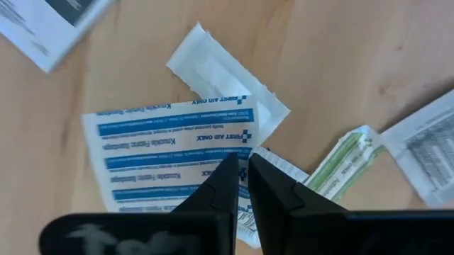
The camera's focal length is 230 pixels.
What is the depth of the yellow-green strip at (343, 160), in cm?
12.7
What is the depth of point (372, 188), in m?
0.120
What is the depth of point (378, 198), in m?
0.121
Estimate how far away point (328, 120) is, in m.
0.114
